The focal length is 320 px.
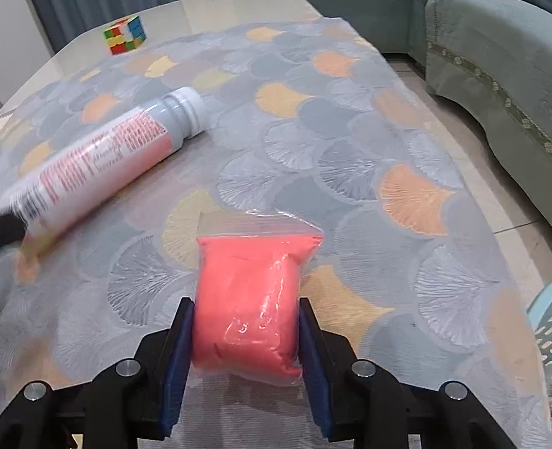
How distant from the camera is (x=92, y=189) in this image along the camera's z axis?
0.19 meters

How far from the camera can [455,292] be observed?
0.458ft

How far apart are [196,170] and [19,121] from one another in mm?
368

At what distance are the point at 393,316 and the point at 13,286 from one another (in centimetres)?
24.3

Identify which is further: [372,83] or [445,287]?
[372,83]

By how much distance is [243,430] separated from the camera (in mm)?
111

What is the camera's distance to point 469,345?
12.2 centimetres

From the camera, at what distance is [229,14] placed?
0.51m

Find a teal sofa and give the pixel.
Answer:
(531, 94)

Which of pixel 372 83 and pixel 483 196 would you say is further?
pixel 483 196

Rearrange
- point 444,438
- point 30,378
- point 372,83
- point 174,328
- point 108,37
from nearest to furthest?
point 444,438 → point 174,328 → point 30,378 → point 372,83 → point 108,37

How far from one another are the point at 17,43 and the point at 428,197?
2114mm

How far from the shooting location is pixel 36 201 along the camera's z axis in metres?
0.16

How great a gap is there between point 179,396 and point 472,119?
43.34 inches

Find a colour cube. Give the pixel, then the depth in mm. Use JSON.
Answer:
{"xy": [124, 33], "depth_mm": 442}

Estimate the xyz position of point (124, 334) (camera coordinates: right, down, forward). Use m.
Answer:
(-0.077, 0.056, 0.143)

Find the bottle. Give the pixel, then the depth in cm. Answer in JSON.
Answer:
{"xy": [109, 161], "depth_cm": 19.2}

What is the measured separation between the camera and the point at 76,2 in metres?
1.36

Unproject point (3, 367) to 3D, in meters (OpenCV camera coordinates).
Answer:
(-0.168, 0.090, 0.127)

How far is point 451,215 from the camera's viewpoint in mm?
169
